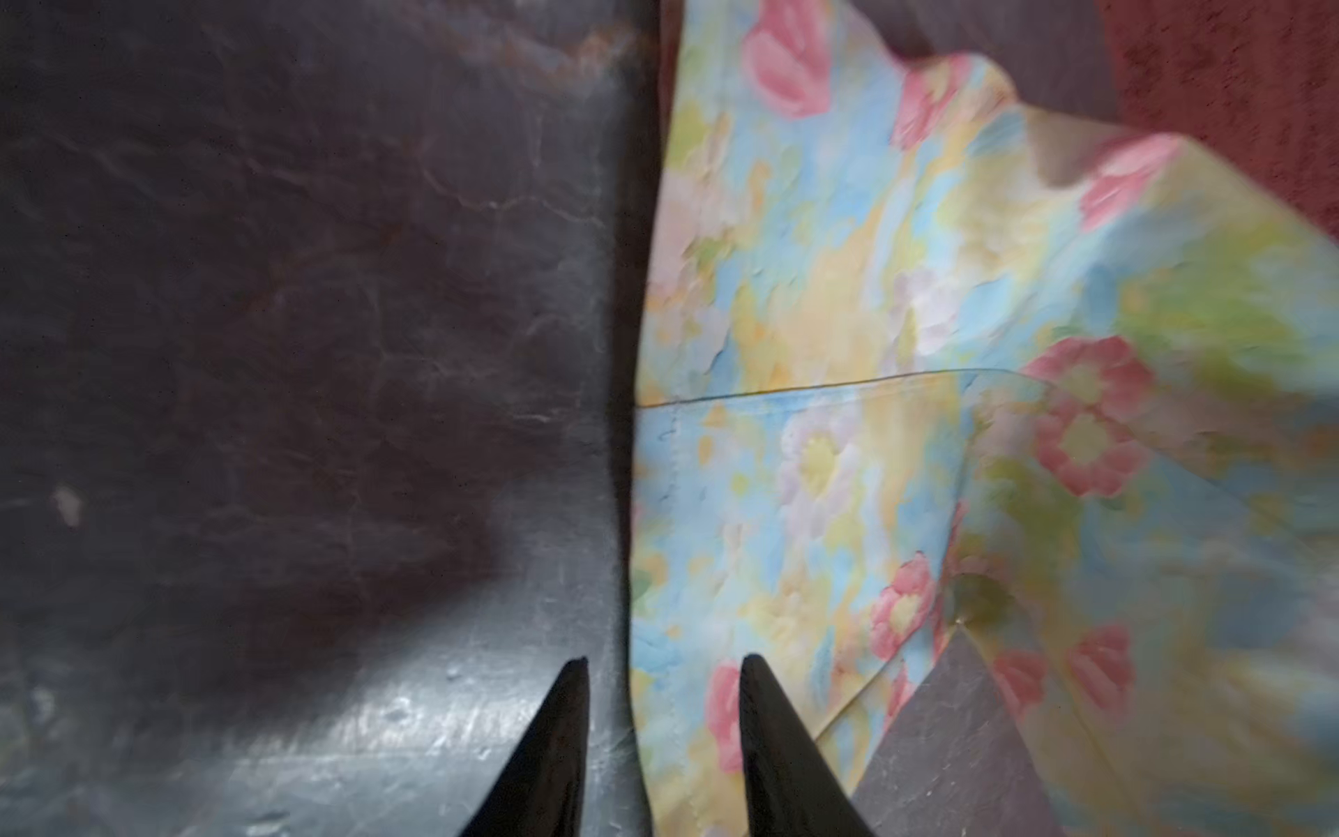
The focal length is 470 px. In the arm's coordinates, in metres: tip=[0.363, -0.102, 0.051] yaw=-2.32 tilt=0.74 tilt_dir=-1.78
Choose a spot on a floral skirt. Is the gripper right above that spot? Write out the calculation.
Floral skirt: at (987, 364)
Where the gripper would land: (579, 605)
Gap right in the image ≈ 0.190 m
Gap up in the image ≈ 0.058 m
Image right, in the arm's axes = (cos(yaw), sin(yaw)) = (cos(-2.32), sin(-2.32)) = (-0.681, -0.732)
Image up, in the arm's axes = (-sin(yaw), cos(yaw)) = (0.732, -0.681)
Move = gap right × image right + gap up × image up = 0.190 × (-0.681, -0.732) + 0.058 × (0.732, -0.681) = (-0.087, -0.179) m
Goal = tip + move = (0.363, -0.102) + (-0.087, -0.179) = (0.276, -0.281) m
Distance to move = √((-0.087)² + (-0.179)²) = 0.199 m
Lined up (within 0.02 m)? 0.199 ≥ 0.02, so no
